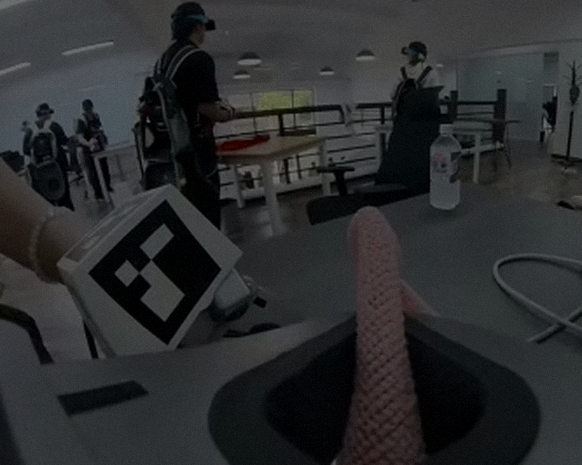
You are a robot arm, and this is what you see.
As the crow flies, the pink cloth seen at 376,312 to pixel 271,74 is six hundred twelve centimetres.
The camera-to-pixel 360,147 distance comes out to three hundred fourteen centimetres.
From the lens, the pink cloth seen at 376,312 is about nine centimetres away.
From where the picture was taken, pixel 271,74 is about five hundred seventeen centimetres away.
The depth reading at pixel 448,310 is twenty-nine centimetres.
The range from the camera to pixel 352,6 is three hundred ninety-three centimetres.
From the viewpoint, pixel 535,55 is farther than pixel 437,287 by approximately two hundred thirty-seven centimetres.
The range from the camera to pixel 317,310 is thirty-six centimetres.
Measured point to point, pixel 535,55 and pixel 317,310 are five hundred ninety-six centimetres apart.
